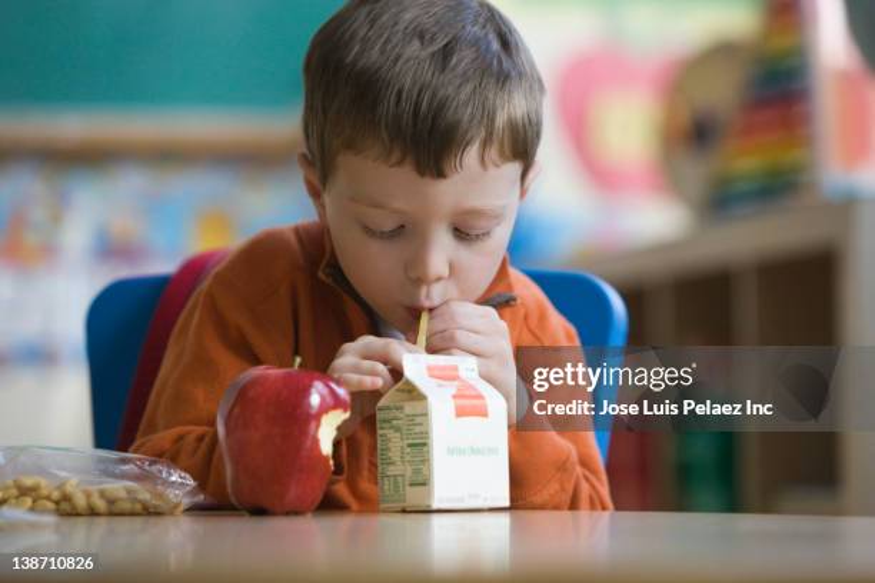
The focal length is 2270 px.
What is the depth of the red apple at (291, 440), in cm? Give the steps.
Edge pixels: (281, 367), (281, 515)
Real size ~ 8.1 cm
Size in the image = 515 - 367 = 148 px
Distance from the camera = focal length * real size / size in the image = 2270 * 8.1 / 148 = 124.2 cm
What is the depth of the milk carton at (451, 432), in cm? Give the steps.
Edge pixels: (442, 355), (442, 510)
Real size ~ 8.7 cm
Size in the image = 510 - 355 = 155 px
Distance from the camera = focal length * real size / size in the image = 2270 * 8.7 / 155 = 127.4 cm
